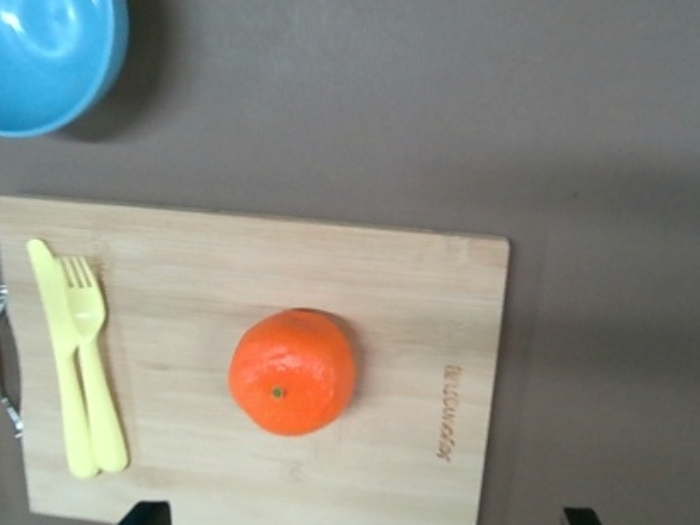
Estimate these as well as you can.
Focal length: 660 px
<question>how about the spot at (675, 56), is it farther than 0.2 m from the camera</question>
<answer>Yes</answer>
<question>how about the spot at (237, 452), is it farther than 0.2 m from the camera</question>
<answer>Yes</answer>
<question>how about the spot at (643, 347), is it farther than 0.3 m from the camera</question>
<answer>Yes</answer>
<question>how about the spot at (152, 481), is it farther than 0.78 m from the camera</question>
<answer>No</answer>
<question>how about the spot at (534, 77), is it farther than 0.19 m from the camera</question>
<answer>Yes</answer>
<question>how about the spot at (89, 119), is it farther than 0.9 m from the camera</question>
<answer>No</answer>
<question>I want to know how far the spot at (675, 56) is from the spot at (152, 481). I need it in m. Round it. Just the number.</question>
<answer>0.44</answer>
